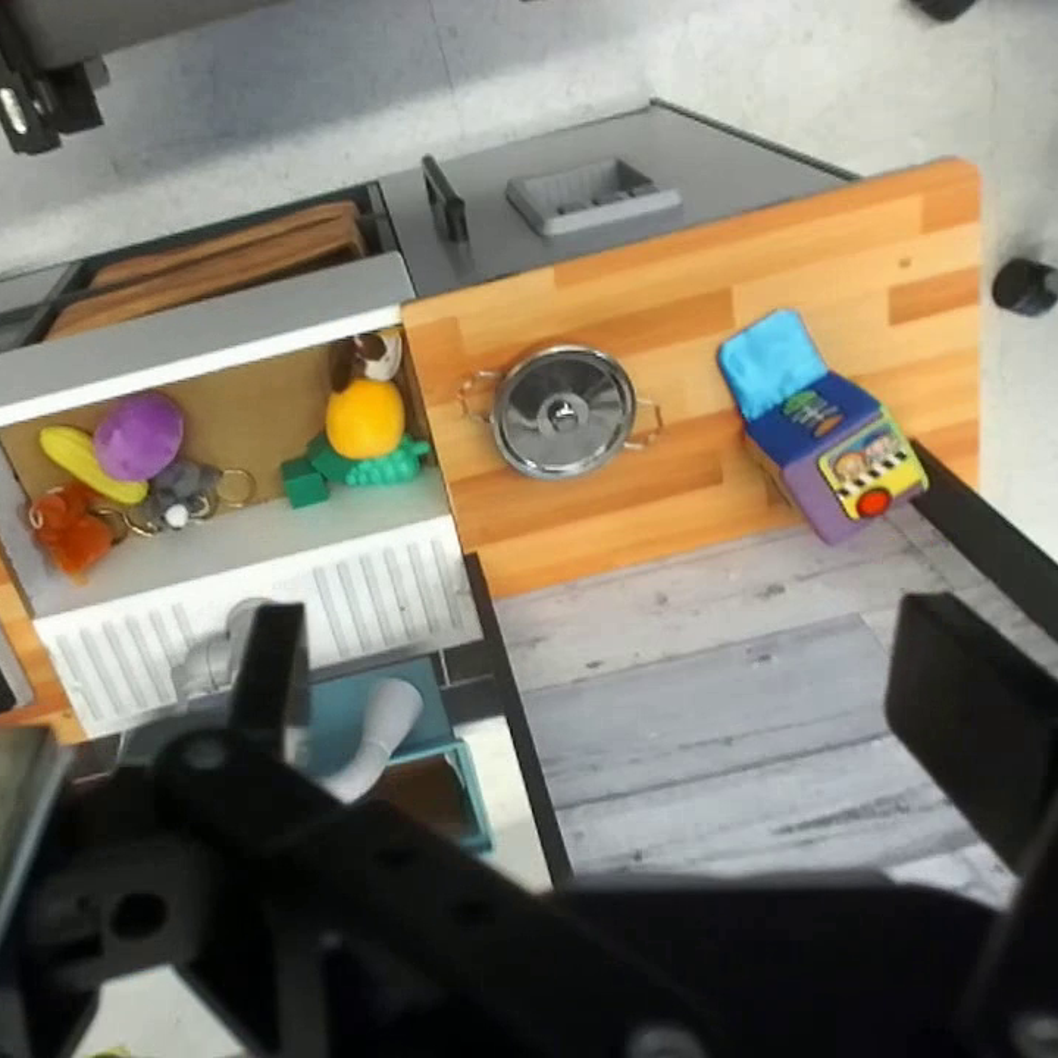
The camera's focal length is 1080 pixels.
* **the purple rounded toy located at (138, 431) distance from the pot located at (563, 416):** 32 cm
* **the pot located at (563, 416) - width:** 10 cm
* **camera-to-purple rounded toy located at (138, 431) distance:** 81 cm
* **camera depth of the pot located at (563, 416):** 73 cm
